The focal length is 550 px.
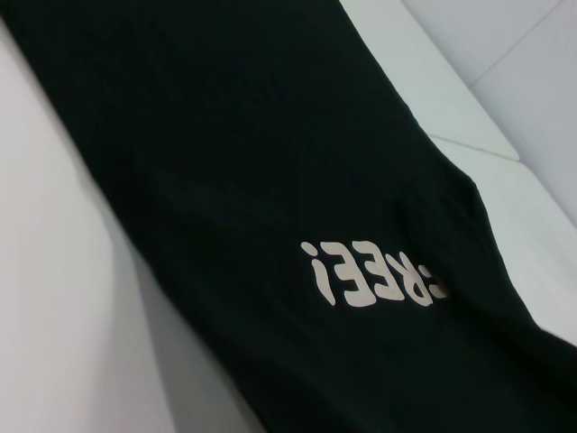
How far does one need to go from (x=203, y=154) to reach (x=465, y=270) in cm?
27.1

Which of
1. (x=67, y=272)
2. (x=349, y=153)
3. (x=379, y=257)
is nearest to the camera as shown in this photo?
(x=67, y=272)

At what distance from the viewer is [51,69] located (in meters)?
0.329

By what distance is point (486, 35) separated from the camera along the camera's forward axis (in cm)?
103.6

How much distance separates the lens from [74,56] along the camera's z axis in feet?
1.142

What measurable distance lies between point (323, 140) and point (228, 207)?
0.187m

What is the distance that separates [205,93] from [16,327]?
0.247 m

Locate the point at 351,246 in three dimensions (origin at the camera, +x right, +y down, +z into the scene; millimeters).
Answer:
(53, 21, 425)

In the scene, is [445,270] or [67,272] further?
[445,270]

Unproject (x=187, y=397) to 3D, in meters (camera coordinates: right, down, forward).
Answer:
(-0.044, 0.081, 0.252)

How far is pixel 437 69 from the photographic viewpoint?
3.238 feet

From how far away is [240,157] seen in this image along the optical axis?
398 millimetres

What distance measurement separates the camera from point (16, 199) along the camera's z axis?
26.0 cm

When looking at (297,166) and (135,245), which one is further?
(297,166)

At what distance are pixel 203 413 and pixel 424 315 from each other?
23.2 cm

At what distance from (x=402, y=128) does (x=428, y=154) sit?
4.4cm

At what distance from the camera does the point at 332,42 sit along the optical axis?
2.258ft

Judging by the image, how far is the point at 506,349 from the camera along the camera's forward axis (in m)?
0.468

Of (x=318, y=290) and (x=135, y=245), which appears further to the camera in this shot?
(x=318, y=290)

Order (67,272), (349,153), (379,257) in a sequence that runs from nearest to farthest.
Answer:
(67,272)
(379,257)
(349,153)

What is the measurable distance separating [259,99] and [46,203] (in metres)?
0.244

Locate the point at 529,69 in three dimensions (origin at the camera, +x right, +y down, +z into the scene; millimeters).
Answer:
(439, -269, 985)

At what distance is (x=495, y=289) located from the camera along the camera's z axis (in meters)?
0.523
